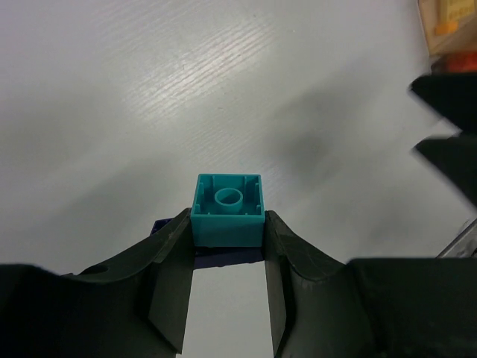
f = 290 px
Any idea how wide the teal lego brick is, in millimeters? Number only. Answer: 32
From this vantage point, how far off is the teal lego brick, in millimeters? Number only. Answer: 123
